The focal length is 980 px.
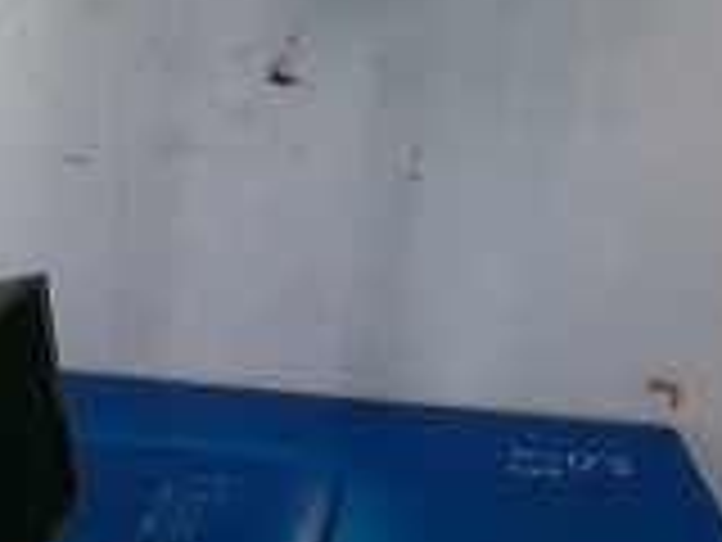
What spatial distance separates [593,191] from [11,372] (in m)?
0.191

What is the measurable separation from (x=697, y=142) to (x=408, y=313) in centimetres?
8.9

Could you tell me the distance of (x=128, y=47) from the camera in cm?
25.2

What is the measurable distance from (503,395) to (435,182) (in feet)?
0.205

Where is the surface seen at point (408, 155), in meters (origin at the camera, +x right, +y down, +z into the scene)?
(0.013, -0.030, 0.255)

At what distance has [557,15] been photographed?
0.803 ft

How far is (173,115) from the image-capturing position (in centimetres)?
25.6

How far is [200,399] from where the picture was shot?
0.262 metres

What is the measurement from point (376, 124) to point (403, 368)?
67 millimetres

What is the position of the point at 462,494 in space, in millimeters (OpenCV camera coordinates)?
(23, 51, 220)

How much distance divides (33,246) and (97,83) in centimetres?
4.7

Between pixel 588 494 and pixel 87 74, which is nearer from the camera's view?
pixel 588 494

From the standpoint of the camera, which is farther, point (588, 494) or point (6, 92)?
point (6, 92)

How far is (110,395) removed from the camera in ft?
0.851

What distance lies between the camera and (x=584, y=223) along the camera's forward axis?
0.257m

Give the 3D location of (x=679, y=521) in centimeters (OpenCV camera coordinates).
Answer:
(7.2, 5.7, 21.5)

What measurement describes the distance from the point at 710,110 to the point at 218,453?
0.494 ft

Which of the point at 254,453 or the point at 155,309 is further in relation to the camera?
the point at 155,309

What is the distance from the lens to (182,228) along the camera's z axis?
0.263 meters

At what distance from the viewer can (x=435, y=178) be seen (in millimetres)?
256

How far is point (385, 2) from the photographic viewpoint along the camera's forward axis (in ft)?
0.807
